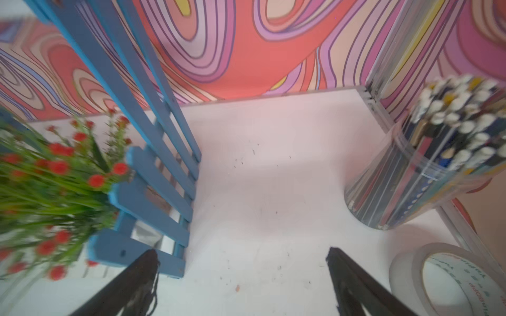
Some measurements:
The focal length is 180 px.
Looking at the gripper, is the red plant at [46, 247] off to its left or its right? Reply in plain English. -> With the gripper as reference, the red plant at [46, 247] sits to the left.
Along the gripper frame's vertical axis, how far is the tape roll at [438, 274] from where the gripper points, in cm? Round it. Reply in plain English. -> For the arm to point straight at the tape roll at [438, 274], its up/down shift in gripper coordinates is 14 cm down.
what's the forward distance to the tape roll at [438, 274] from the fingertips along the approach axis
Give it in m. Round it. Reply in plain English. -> The fingertips would come level with the tape roll at [438, 274] after a forward move of 0.08 m.
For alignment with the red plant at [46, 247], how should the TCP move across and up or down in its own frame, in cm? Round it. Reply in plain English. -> The sideways and vertical offset from the gripper's axis to the red plant at [46, 247] is 17 cm to the left and 4 cm down.
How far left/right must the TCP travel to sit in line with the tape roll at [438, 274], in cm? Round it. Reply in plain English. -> The arm's lateral step to align the jaws with the tape roll at [438, 274] is 25 cm to the right.
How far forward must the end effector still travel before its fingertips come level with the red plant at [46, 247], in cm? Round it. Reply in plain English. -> The remaining forward travel before the fingers are even with the red plant at [46, 247] is 4 cm.
